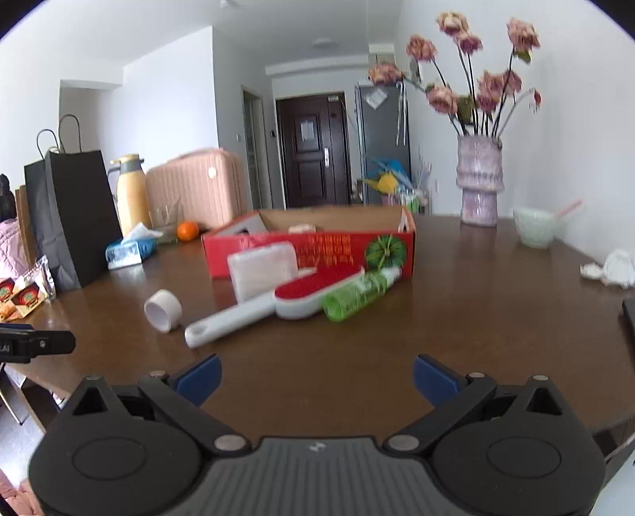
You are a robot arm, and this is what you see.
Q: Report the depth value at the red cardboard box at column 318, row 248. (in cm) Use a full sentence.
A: The red cardboard box at column 318, row 248 lies at roughly 40.2 cm from the camera.
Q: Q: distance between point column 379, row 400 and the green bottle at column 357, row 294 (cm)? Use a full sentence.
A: Between point column 379, row 400 and the green bottle at column 357, row 294, the distance is 13.1 cm.
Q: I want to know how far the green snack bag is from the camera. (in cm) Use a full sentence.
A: I can't answer that: there isn't a green snack bag in the photo.
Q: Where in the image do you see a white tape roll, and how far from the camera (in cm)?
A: column 163, row 310, 29.6 cm
